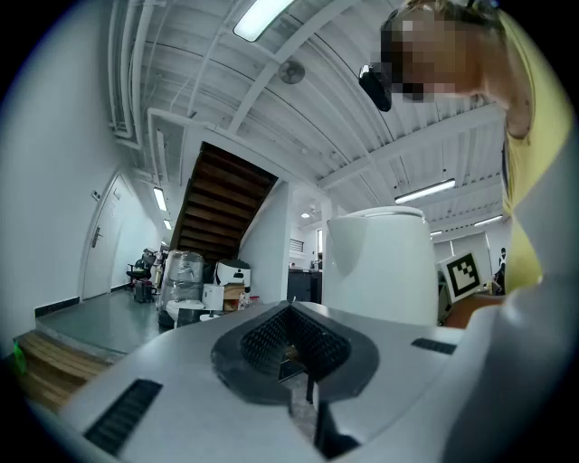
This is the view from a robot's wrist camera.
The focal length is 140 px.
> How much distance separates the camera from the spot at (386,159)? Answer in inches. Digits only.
62.2
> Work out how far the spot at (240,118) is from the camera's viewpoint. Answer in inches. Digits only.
48.4
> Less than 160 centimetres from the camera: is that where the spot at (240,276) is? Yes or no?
No.
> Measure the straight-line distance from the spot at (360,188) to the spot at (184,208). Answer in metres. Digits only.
3.359
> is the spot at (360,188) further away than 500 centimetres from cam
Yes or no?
No.
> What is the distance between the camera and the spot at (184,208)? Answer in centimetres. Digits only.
205.2
